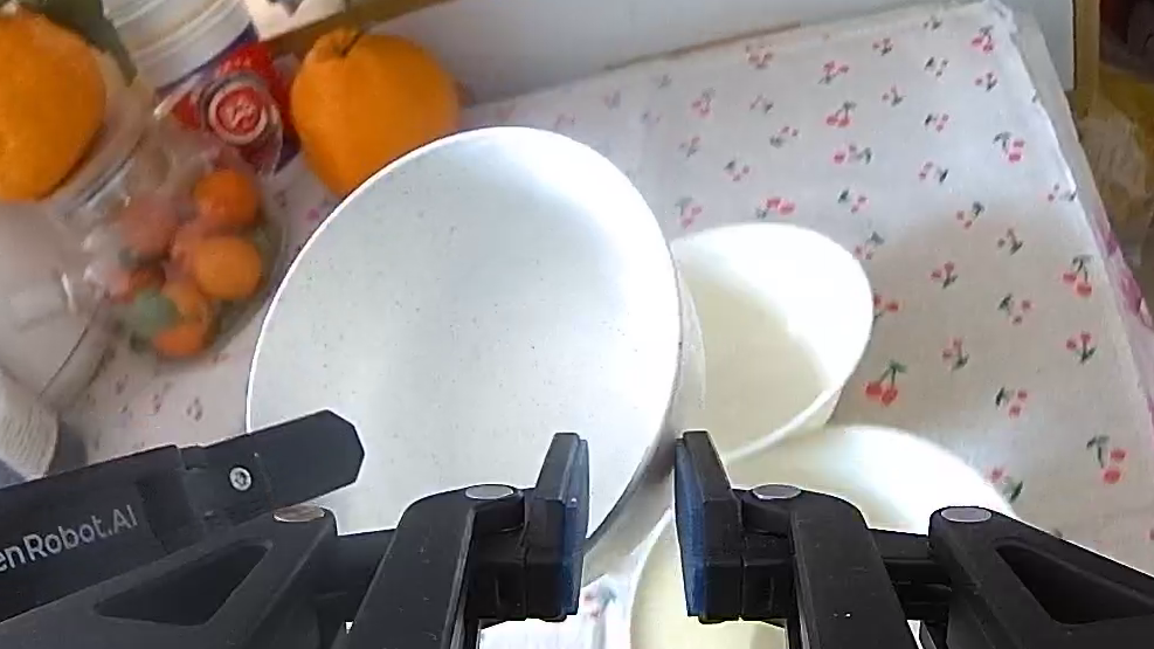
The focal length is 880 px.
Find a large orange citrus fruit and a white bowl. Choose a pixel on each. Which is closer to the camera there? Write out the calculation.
Large orange citrus fruit: at (371, 98), depth ≈ 43.5 cm
White bowl: at (891, 473), depth ≈ 23.9 cm
Compare the depths: 23.9 < 43.5
Answer: white bowl
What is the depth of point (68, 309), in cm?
40.6
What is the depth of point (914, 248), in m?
0.344
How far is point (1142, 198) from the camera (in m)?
0.599
